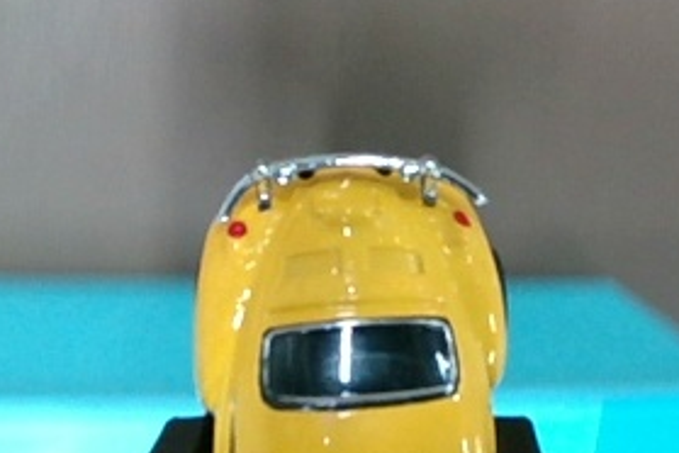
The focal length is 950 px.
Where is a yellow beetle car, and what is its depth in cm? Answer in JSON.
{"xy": [354, 300], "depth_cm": 12.9}
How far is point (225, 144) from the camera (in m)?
0.333
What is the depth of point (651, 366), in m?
0.296
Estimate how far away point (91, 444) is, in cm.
34.8
